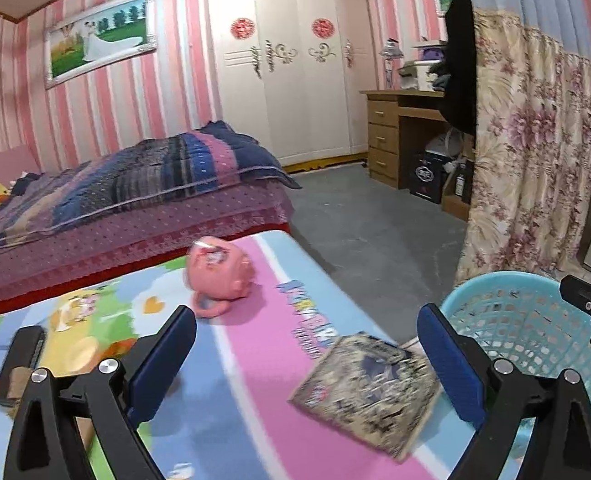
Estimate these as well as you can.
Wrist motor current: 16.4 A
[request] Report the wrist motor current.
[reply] 16.4 A
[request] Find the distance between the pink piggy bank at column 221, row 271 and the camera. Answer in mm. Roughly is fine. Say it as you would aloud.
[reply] Three hundred twenty-nine millimetres.
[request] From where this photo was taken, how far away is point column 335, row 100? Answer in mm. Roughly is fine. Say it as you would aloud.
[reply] Two thousand four hundred twenty-two millimetres.
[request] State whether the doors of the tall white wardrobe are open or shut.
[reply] They are shut.
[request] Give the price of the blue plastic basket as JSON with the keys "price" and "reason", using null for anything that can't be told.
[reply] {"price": null, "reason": "The price can't be told from the photo."}
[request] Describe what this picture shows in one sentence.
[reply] A bedroom with a bed, a white wardrobe and a wooden desk is seen beyond a colourful surface holding a pink object and a patterned cloth, with black and blue gripper fingers in the foreground.
